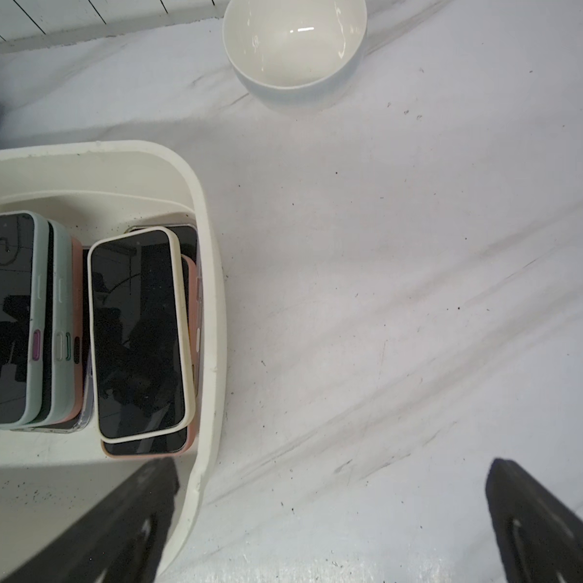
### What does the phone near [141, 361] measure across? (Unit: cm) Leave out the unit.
7.7

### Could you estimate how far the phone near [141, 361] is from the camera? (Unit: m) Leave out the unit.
0.250

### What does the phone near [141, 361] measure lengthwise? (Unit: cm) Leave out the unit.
15.0

